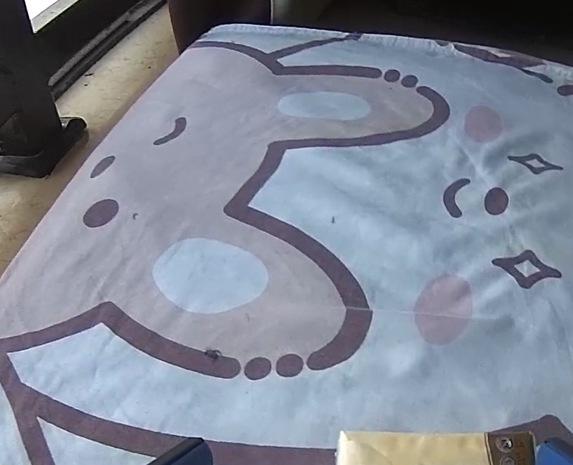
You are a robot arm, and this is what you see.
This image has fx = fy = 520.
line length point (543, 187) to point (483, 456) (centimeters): 20.1
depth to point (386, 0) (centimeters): 93.7
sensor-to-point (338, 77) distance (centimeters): 40.3
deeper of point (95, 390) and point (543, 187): point (543, 187)
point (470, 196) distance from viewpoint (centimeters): 29.8
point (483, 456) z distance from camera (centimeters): 16.4
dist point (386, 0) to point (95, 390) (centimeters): 92.4
